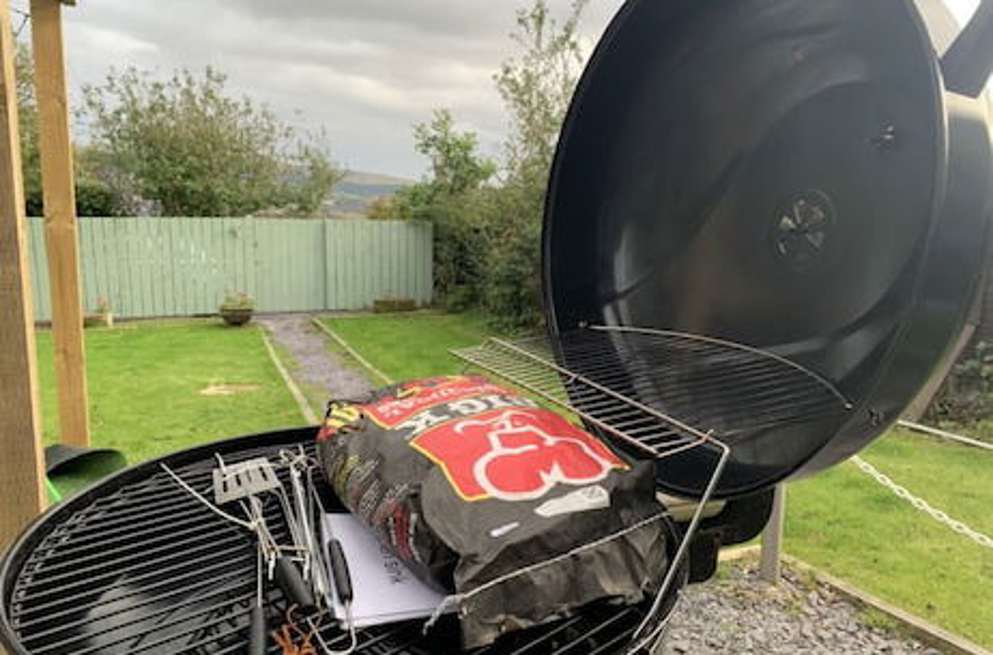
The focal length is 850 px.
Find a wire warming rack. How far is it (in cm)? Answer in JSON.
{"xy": [660, 383], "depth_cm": 111.8}
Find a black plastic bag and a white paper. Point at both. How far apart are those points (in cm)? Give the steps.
Black plastic bag: pixel (495, 501), depth ≈ 88.3 cm
White paper: pixel (379, 578), depth ≈ 92.4 cm
Gap in the image plane ≈ 15.6 cm
Depth gap = 92.4 - 88.3 = 4.1 cm
Distance = √(gap in the image plane² + depth gap²) = √(15.6² + 4.1²) = 16.1 cm
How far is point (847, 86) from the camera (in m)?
0.993
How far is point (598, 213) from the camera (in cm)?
120.9
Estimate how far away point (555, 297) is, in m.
1.212
